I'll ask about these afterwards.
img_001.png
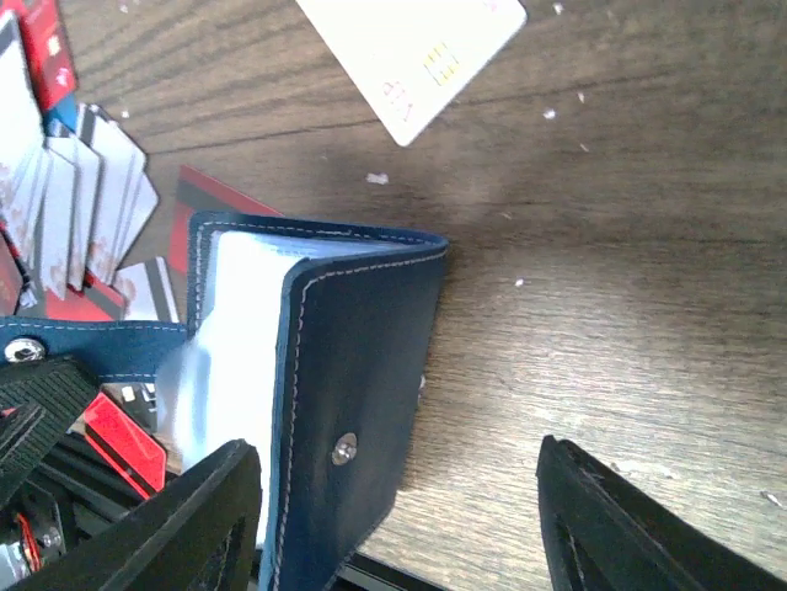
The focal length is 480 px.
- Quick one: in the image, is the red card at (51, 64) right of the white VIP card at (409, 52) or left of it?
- Left.
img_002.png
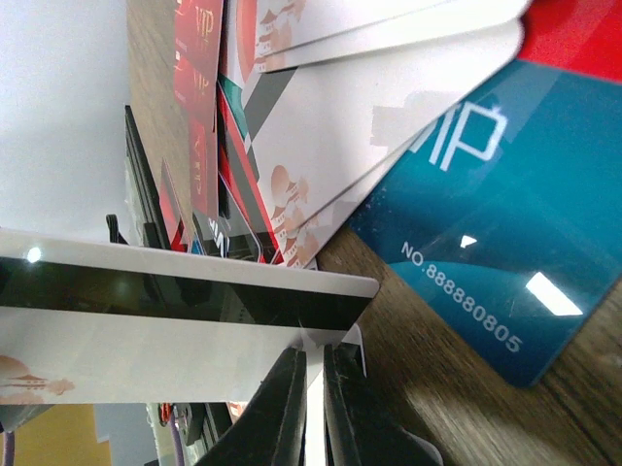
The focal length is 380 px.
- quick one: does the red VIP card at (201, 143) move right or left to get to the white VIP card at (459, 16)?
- Right.
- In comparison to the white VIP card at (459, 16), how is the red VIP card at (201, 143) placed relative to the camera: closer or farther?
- Farther.
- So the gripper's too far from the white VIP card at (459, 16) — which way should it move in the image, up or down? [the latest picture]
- Up.
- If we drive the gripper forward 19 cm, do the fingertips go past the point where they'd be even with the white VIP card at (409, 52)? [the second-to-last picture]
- Yes.
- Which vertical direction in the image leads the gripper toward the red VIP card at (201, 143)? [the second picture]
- Up.
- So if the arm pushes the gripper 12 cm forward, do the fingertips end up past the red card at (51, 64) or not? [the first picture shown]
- No.
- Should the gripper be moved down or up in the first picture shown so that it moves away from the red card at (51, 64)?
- Down.
